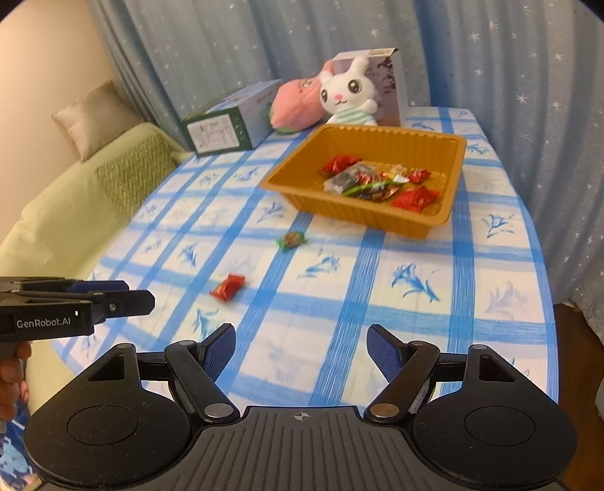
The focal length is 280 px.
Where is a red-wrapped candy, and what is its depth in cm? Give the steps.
Pixel: (231, 285)
Edge pixels: (217, 298), (242, 275)
Apparent span = √((242 - 217)² + (298 - 275)²) = 34 px
Physical span ≈ 4.5 cm
Depth = focal length · physical span / apparent span = 280 · 4.5 / 34 = 37.1 cm
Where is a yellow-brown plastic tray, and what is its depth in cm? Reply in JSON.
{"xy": [384, 147], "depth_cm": 45.2}
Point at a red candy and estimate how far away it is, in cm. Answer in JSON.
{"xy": [416, 176], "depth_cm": 40.6}
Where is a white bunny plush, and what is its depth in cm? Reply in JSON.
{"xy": [347, 94], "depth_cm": 47.8}
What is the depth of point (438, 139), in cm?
38.4
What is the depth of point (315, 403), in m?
0.248
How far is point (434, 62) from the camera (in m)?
0.567
